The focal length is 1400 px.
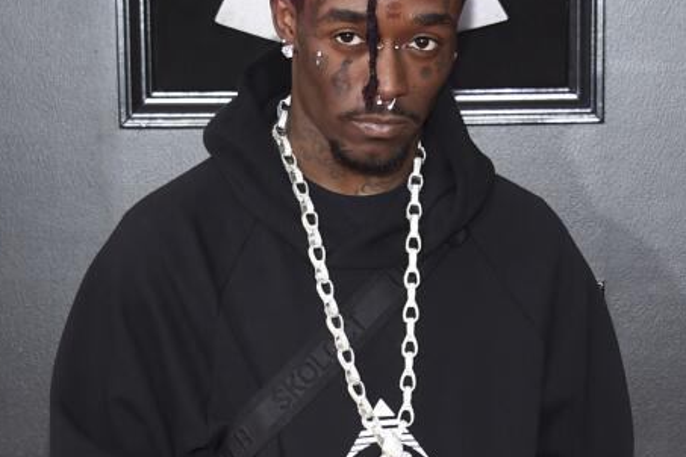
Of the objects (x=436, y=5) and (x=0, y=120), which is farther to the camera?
(x=0, y=120)

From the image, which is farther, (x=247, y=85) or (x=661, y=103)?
(x=661, y=103)

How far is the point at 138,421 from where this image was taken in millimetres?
1467

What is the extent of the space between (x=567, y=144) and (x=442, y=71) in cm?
97

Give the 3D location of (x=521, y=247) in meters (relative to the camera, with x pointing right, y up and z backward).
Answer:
(0.20, -0.02, -1.58)

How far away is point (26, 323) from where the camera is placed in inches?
95.4

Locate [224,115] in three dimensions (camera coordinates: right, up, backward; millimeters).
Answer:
(-132, 126, -1575)

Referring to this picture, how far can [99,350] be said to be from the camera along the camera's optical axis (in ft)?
4.84

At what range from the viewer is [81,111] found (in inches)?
94.3

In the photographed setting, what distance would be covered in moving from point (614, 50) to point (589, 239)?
325mm

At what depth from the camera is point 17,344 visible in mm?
2421

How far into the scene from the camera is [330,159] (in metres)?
1.53

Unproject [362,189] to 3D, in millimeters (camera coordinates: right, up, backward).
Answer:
(22, 43, -1553)

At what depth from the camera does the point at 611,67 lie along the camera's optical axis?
7.84 feet

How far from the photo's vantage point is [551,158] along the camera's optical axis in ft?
7.89

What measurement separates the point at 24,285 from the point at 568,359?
1162 millimetres

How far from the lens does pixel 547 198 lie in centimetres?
240

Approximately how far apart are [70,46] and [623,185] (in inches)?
38.3

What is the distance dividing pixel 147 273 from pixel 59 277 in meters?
0.99

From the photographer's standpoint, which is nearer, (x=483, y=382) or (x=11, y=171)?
(x=483, y=382)

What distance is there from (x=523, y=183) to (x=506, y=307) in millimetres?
882
